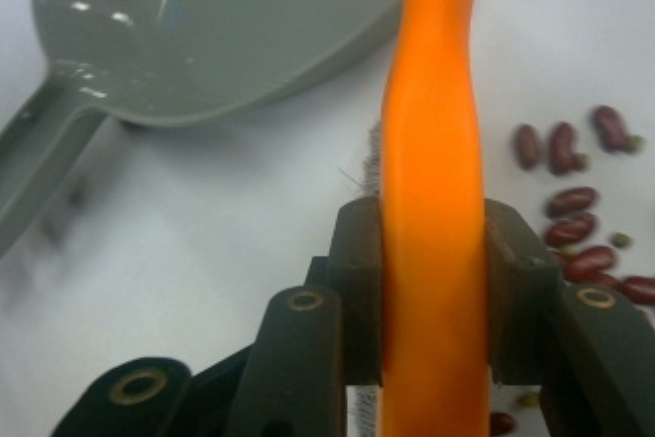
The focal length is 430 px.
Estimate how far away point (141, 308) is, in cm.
17.9
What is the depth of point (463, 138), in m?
0.079
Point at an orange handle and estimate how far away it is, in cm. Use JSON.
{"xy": [435, 392], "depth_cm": 7.8}
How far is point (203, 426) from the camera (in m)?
0.064
